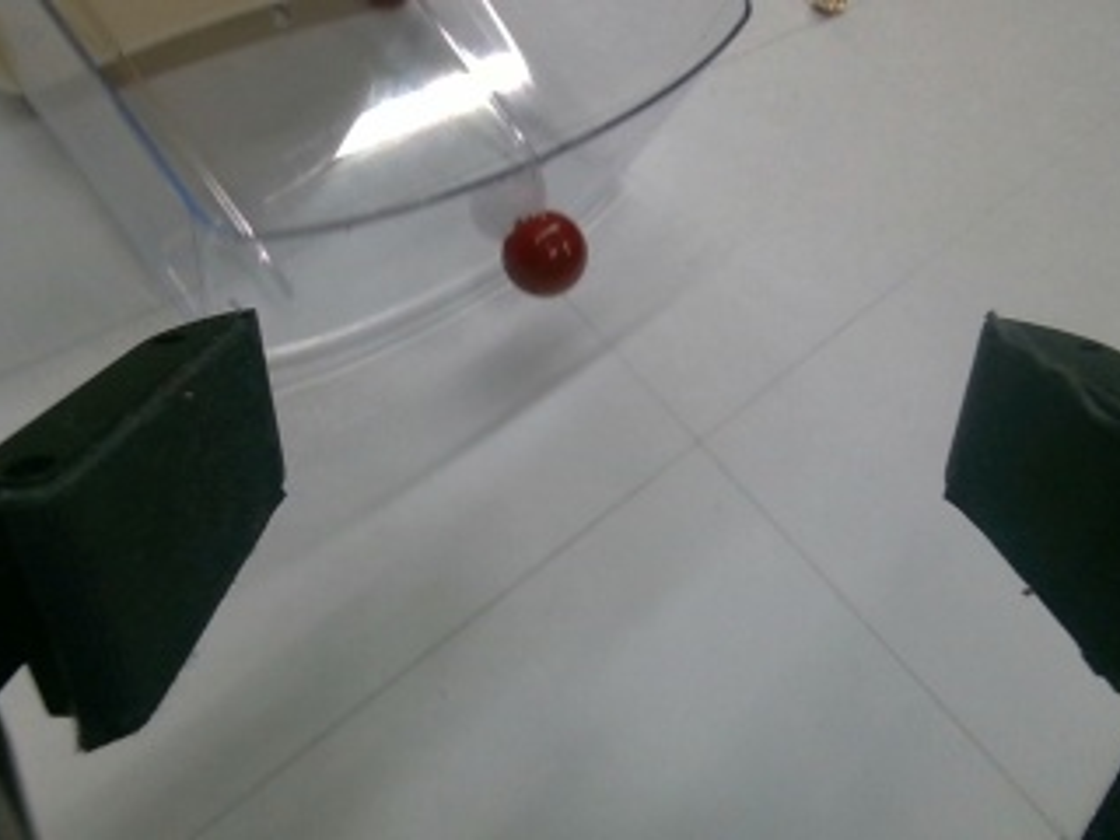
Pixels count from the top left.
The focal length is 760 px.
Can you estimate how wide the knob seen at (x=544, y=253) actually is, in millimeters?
To fit around the knob seen at (x=544, y=253), the fingers should spread 17 millimeters.
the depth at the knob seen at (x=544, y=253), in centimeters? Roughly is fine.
The knob seen at (x=544, y=253) has a depth from the camera of 15 centimeters.
